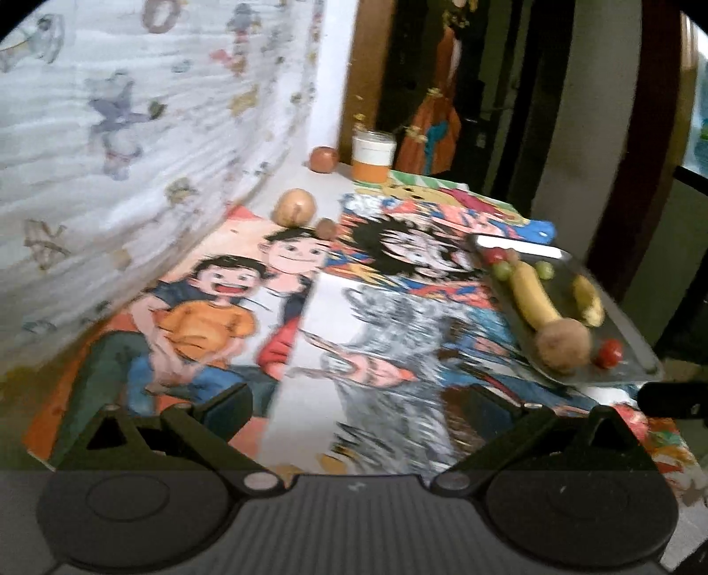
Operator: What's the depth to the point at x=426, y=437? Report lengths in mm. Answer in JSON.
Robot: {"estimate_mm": 183}
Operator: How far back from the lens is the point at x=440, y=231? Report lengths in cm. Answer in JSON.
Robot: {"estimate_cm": 48.8}
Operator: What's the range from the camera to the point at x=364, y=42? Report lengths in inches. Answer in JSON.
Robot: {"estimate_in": 22.0}
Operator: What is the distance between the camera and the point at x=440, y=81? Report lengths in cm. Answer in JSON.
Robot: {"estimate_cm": 99.5}
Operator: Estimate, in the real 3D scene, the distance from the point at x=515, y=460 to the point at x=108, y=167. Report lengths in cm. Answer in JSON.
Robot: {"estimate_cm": 24.5}
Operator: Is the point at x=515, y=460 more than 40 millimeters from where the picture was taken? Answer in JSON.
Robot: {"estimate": true}
